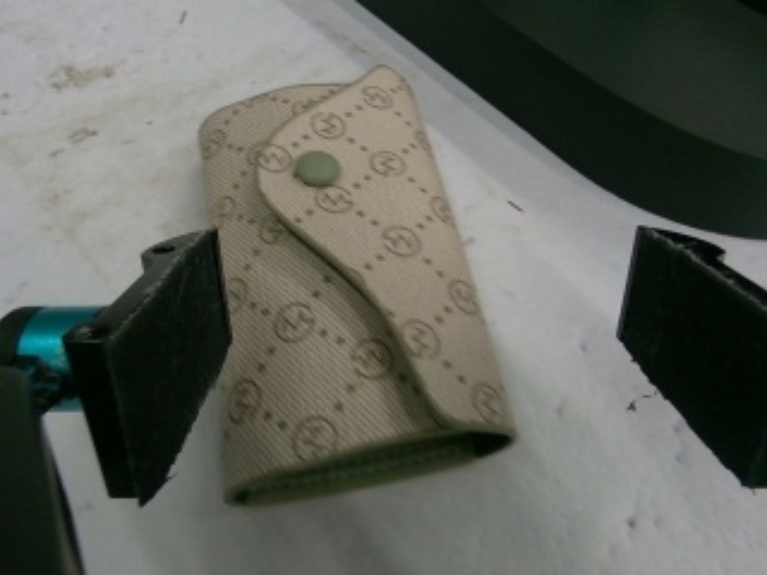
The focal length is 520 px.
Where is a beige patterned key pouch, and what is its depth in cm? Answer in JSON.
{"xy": [363, 398], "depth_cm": 9.8}
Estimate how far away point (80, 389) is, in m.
0.067
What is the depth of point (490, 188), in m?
0.163
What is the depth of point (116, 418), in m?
0.068
